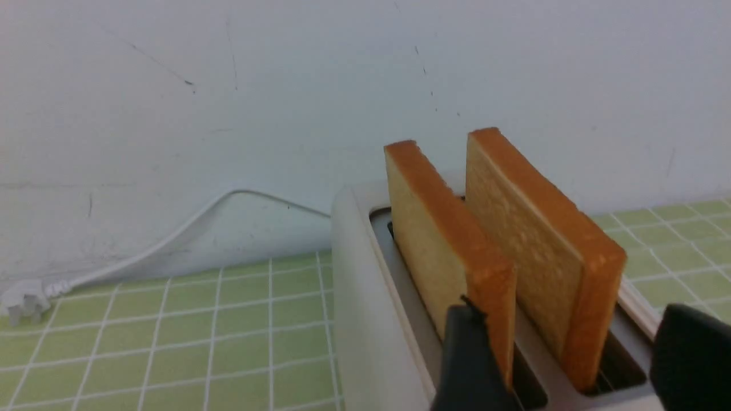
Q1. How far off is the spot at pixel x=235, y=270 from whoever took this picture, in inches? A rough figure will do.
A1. About 20 in.

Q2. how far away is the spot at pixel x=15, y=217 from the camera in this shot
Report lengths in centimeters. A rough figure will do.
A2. About 44 cm.

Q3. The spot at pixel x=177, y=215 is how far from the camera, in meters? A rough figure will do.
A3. About 0.48 m.

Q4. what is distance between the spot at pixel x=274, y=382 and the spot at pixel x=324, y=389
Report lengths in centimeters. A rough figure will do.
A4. About 4 cm.

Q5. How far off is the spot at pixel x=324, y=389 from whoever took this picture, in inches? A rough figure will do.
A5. About 15 in.

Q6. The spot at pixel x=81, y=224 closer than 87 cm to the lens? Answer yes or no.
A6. Yes.

